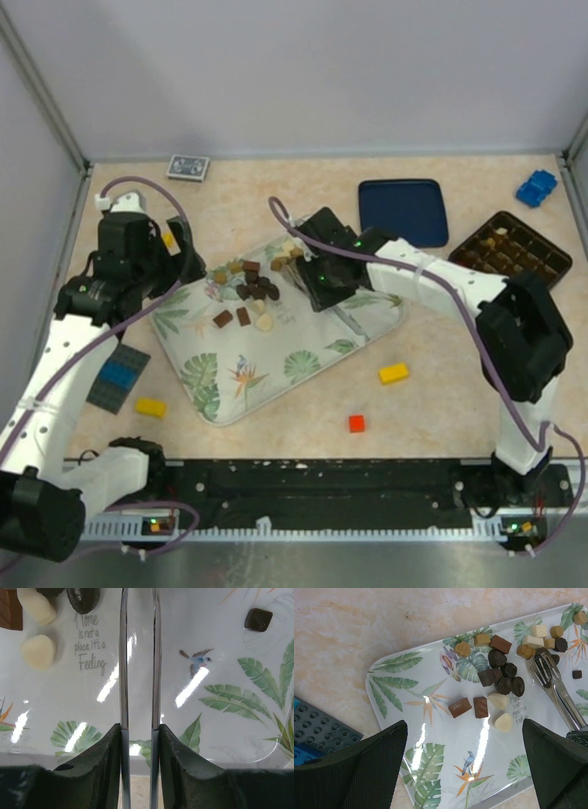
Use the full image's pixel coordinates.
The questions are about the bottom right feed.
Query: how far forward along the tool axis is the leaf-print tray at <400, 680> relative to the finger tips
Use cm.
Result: Around 14.4 cm forward.
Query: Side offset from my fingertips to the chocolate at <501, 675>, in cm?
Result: Probably 6.3 cm right.
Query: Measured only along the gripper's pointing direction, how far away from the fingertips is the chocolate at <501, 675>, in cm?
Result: Estimated 17.1 cm.
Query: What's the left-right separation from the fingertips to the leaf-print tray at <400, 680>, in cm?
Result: Around 10.3 cm left.
